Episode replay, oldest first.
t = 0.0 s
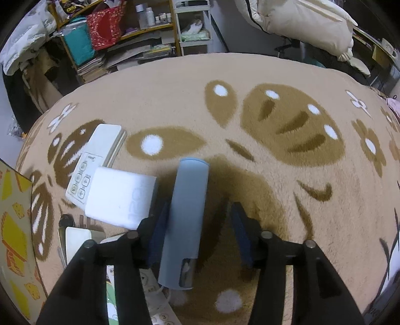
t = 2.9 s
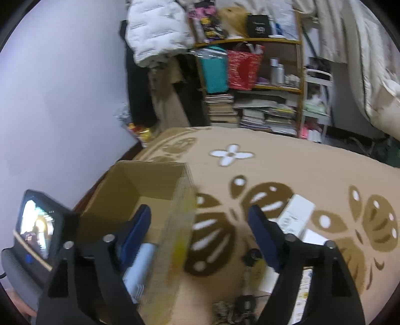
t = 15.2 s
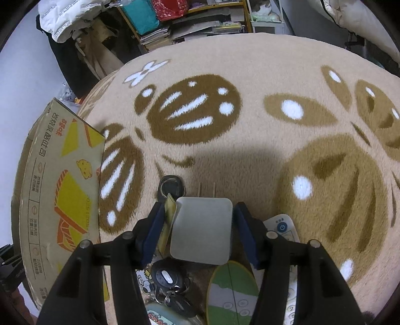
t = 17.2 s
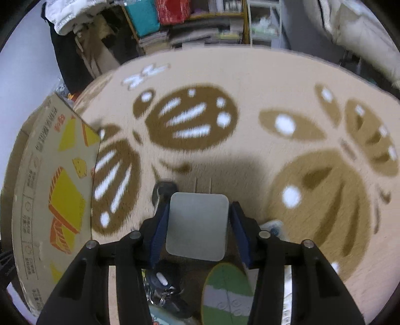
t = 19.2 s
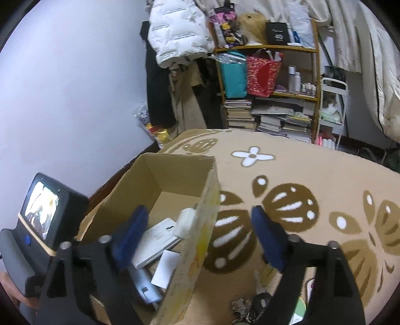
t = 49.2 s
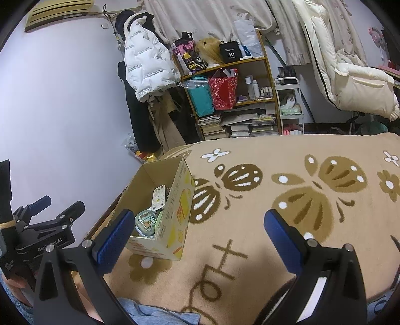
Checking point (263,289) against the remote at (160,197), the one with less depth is point (263,289).
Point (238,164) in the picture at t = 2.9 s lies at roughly 35.6 cm from the camera.
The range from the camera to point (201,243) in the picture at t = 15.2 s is 9.3 cm.
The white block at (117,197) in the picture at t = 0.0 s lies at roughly 11.7 cm from the camera.
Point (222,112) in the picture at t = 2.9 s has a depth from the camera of 105.2 cm.
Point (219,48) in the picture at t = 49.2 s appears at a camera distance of 90.2 cm.
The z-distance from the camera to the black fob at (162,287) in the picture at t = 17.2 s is 10.0 cm.
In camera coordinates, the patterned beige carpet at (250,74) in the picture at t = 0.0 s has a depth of 22.8 cm.
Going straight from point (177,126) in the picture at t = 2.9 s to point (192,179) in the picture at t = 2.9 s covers 87.6 cm.
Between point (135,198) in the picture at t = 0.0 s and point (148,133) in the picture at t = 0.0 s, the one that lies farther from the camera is point (148,133) in the picture at t = 0.0 s.
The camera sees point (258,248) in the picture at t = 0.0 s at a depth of 7.0 cm.
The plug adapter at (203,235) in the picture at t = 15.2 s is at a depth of 9.5 cm.
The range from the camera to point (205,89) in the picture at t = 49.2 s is 104.6 cm.
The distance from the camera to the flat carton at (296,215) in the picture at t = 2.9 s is 22.0 cm.
